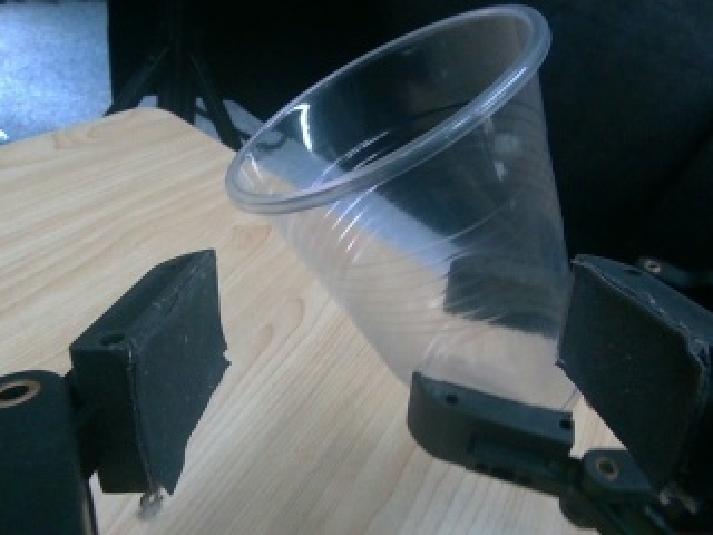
nearer the camera, the spot at <424, 375> or the spot at <230, 67> ... spot at <424, 375>
nearer the camera, the spot at <402, 119> or the spot at <453, 259> ... spot at <453, 259>
nearer the camera, the spot at <54, 212> or the spot at <362, 507> ... spot at <362, 507>
